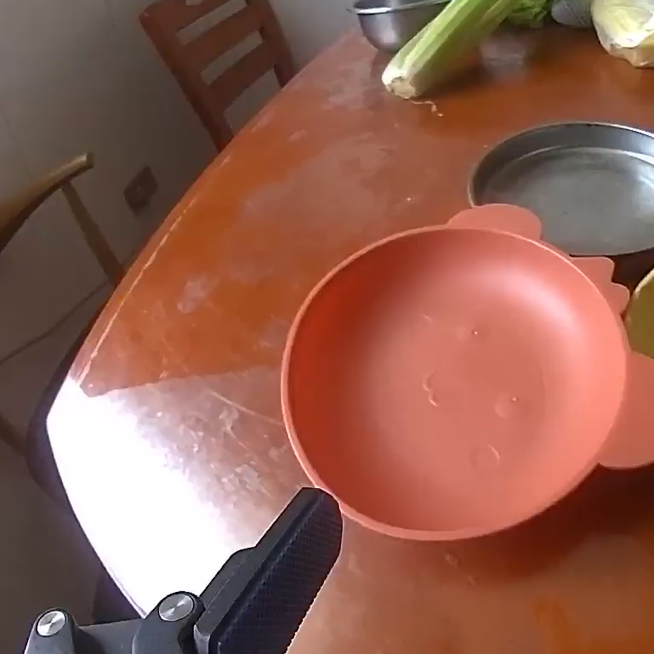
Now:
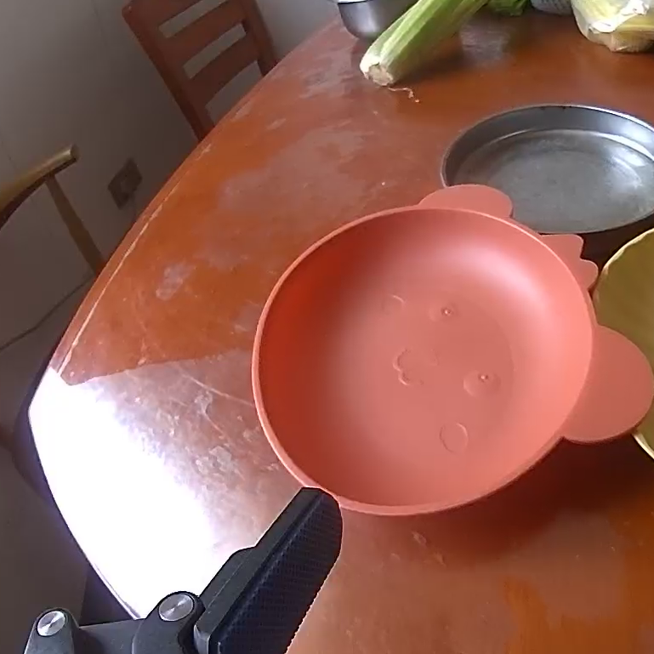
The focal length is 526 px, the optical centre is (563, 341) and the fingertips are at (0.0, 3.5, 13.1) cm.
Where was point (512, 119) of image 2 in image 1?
[538, 136]
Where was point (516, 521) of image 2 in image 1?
[548, 543]
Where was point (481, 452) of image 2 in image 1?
[514, 476]
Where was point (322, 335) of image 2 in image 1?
[351, 354]
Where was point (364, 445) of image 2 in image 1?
[395, 467]
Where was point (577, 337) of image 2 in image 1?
[609, 361]
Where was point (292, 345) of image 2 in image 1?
[320, 364]
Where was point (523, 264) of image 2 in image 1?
[554, 286]
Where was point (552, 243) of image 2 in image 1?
[583, 266]
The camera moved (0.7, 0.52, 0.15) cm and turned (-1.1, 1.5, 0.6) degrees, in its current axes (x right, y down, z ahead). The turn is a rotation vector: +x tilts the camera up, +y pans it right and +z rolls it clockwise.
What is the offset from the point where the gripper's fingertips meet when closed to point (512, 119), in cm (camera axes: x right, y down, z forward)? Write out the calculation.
In image 1: (538, 136)
Lens distortion: too large to triangulate
Estimated depth ≈ 32.0 cm
Right of the camera ≈ -3.3 cm
Down from the camera ≈ -14.5 cm
From the fingertips = (right, down, depth) − fingertips = (-3.3, -14.5, 32.0) − (0.0, 3.5, 13.1) = (-3.3, -18.0, 18.9) cm
Would closing now pinch that exact spot? no
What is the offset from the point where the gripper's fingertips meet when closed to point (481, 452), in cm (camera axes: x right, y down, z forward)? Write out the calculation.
In image 1: (514, 476)
Lens distortion: small
With the camera's turn undone = (514, 476) rotated by (1.1, -1.5, -0.6) degrees = (502, 466)
Shift in x = 502 − 481 = 21 px
Pixels from centre = 502 − 563 = -61 px
Depth = (focal length × move right − pixels from centre × move ahead) / shift = (526 × 0.7 − (-61) × 0.15) / 21 = (368.2 − (-9.15)) / 21 = 377.35 / 21 = 18.0 cm
Right of the camera = (x − centre x) × depth / focal length = (481 − 563) × 18.0 / 526 = -2.8 cm
Down from the camera = (y − centre y) × depth / focal length = (452 − 341) × 18.0 / 526 = 3.8 cm
From the fingertips = (right, down, depth) − fingertips = (-2.8, 3.8, 18.0) − (0.0, 3.5, 13.1) = (-2.8, 0.3, 4.9) cm
Would closing now pinch that exact spot? no
